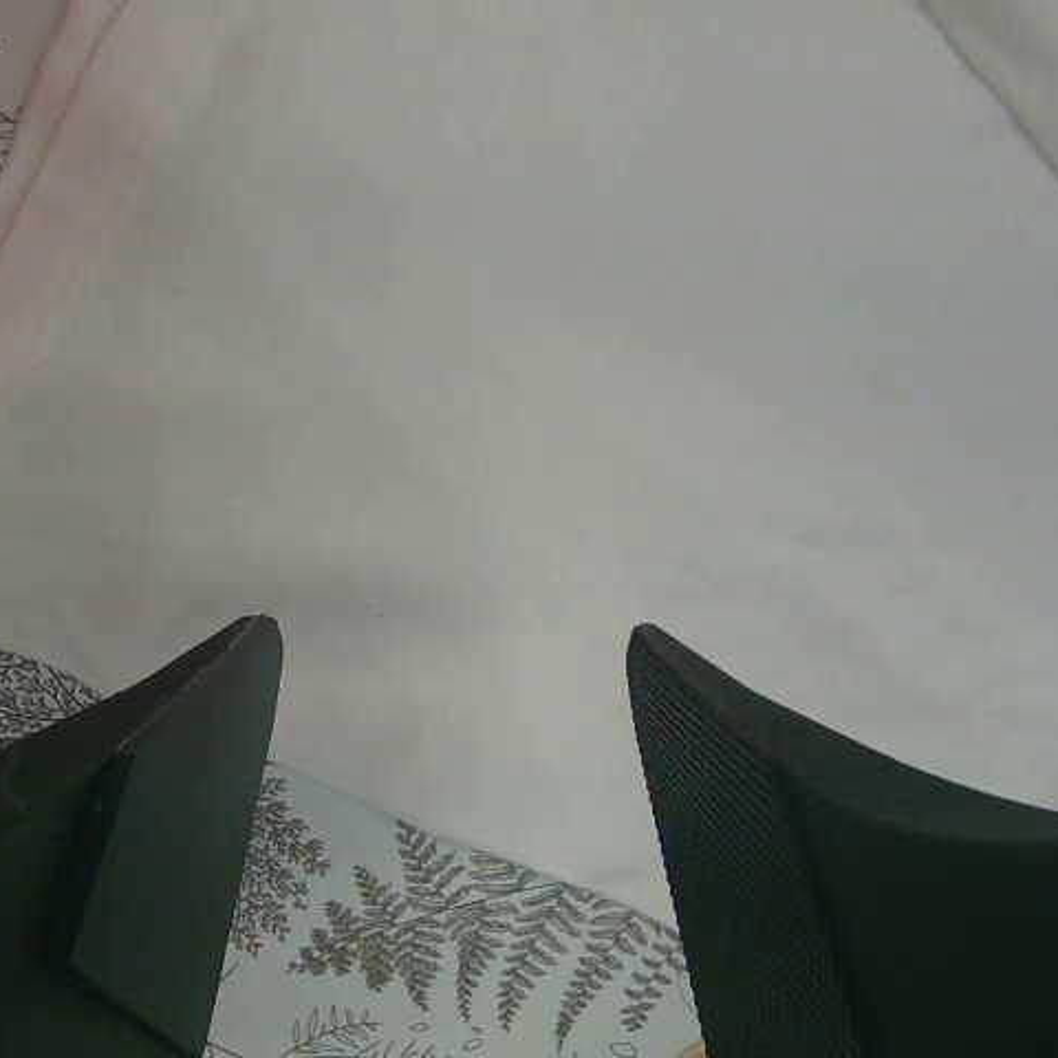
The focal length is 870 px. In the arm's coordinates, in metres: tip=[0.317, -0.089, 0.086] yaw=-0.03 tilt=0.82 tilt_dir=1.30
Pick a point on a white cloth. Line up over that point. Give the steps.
White cloth: at (463, 340)
Going straight down, the gripper lands at: (383, 584)
Gap right in the image ≈ 0.020 m
Gap up in the image ≈ 0.061 m
Image right, in the arm's axes = (cos(yaw), sin(yaw)) = (cos(-0.03), sin(-0.03)) = (1.000, -0.030)
Image up, in the arm's axes = (-sin(yaw), cos(yaw)) = (0.030, 1.000)
Move = gap right × image right + gap up × image up = 0.020 × (1.000, -0.030) + 0.061 × (0.030, 1.000) = (0.022, 0.060) m
New position = tip + move = (0.317, -0.089) + (0.022, 0.060) = (0.339, -0.029) m
Distance to move = √(0.022² + 0.060²) = 0.064 m
Lined up before the move (within 0.02 m)? 0.064 ≥ 0.02, so no
